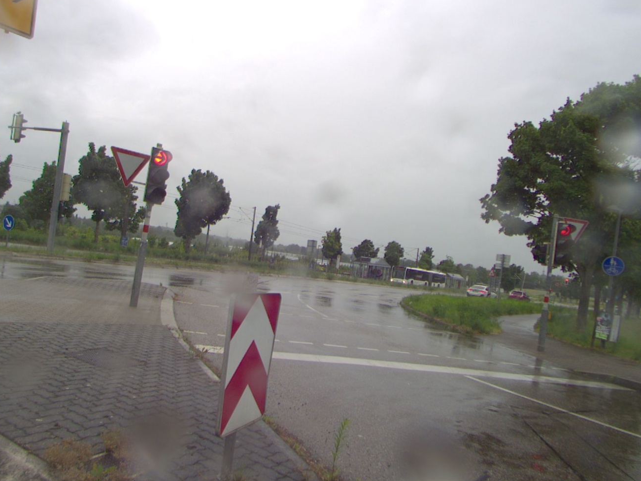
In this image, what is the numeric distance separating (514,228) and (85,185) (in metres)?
35.2

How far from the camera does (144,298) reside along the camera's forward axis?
11.7 meters

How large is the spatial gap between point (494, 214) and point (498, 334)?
671cm

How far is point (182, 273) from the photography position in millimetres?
22638

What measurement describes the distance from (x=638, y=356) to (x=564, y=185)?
5.65m

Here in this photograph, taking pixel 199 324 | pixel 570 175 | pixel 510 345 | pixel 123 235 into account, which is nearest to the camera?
pixel 199 324

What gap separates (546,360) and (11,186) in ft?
130

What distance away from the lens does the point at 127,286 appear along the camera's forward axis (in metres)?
12.5

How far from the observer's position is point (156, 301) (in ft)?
38.3

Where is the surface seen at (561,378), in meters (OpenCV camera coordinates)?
(4.88, 2.70, 10.30)

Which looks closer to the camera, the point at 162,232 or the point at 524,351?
the point at 162,232

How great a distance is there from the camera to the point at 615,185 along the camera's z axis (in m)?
17.3

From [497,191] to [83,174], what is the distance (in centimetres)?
3440

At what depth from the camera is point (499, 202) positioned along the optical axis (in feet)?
69.7

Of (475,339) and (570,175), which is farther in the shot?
(570,175)

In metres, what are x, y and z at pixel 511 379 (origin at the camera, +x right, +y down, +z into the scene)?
(3.44, 2.44, 9.14)

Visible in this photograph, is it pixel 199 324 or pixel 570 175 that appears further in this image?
pixel 570 175

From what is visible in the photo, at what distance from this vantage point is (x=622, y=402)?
845 cm

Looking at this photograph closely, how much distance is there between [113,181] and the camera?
42124 millimetres

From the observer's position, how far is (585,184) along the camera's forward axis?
17364mm

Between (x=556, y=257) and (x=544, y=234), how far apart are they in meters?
8.31

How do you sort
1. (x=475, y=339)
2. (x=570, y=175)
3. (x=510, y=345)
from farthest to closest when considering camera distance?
(x=570, y=175) > (x=475, y=339) > (x=510, y=345)

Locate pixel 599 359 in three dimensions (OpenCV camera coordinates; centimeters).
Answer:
(743, 308, 1368)
